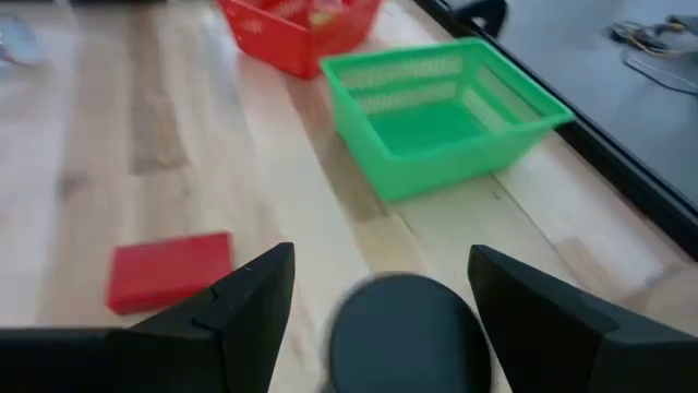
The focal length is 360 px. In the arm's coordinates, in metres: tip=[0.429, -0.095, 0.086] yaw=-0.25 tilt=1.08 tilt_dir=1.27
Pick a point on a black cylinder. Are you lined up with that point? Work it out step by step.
Black cylinder: pixel (406, 334)
Going straight down, the gripper lands at: (350, 360)
Error right in the picture ≈ 0.004 m
Error up in the picture ≈ -0.025 m (as if seen from straight overhead; perspective puts the point's pixel above the landing spot)
Picture right, in the arm's axes = (cos(yaw), sin(yaw)) = (cos(-0.25), sin(-0.25)) = (0.969, -0.247)
Picture up, in the arm's axes = (-sin(yaw), cos(yaw)) = (0.247, 0.969)
Move = error right × picture right + error up × picture up = 0.004 × (0.969, -0.247) + (-0.025) × (0.247, 0.969) = (-0.002, -0.025) m
Target = tip + move = (0.429, -0.095) + (-0.002, -0.025) = (0.427, -0.120) m
Length of the move = √((-0.002)² + (-0.025)²) = 0.025 m
Lined up (within 0.02 m)? 0.025 ≥ 0.02, so no
